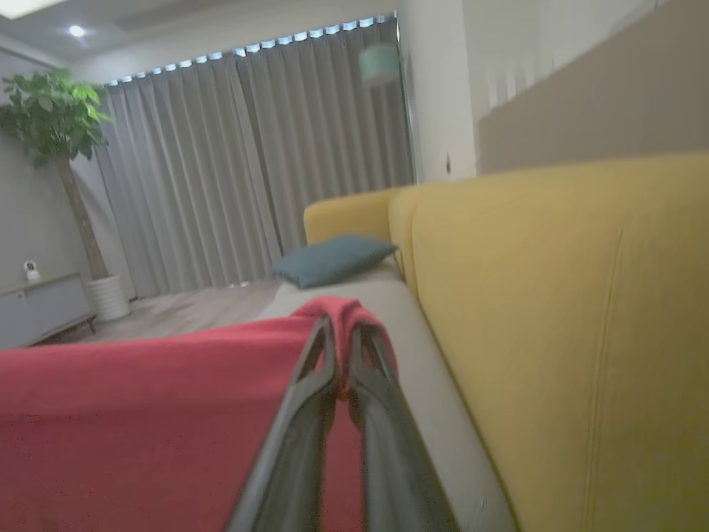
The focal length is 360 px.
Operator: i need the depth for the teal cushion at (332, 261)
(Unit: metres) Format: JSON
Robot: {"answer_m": 1.54}
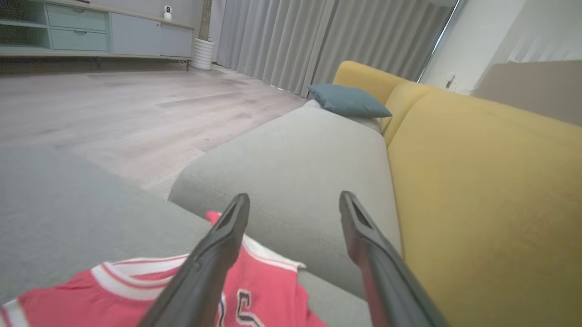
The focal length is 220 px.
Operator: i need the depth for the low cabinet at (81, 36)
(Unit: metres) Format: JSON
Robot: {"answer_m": 1.61}
